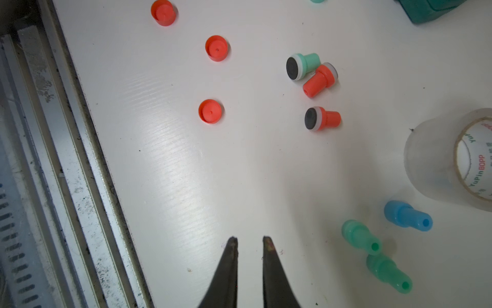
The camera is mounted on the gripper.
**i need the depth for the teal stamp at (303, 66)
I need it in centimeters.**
It's roughly 19.3 centimeters from the lens.

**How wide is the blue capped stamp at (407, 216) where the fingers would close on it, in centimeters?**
About 2.4 centimeters.

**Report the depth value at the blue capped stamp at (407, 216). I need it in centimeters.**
18.6 centimeters, roughly.

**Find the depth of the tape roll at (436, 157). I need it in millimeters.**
The tape roll at (436, 157) sits about 180 millimeters away.

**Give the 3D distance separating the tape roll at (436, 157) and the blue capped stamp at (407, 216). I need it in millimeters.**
Somewhere around 65 millimeters.

